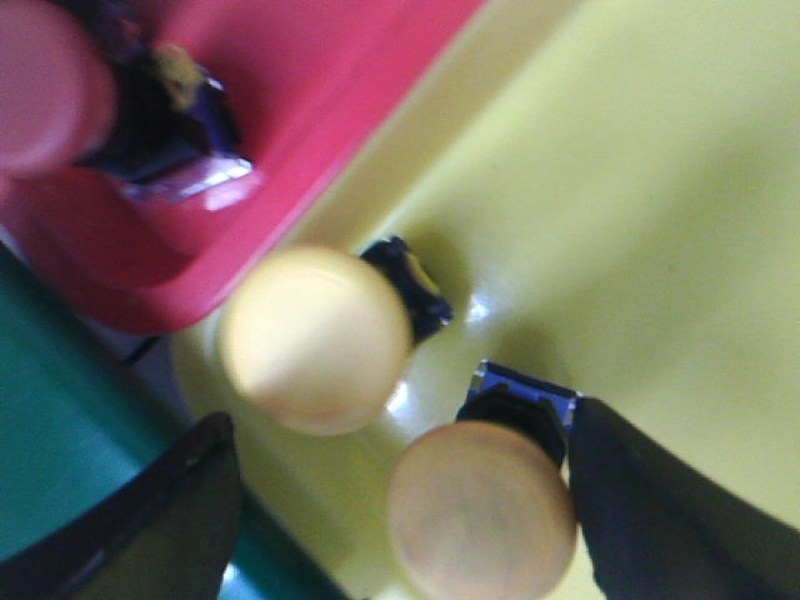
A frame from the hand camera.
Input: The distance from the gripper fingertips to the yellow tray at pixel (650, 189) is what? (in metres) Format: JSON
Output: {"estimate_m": 0.111}
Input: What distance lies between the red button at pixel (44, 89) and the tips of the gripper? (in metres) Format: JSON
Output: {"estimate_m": 0.107}
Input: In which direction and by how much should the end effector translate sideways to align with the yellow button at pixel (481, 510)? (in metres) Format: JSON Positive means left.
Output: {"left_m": -0.013}
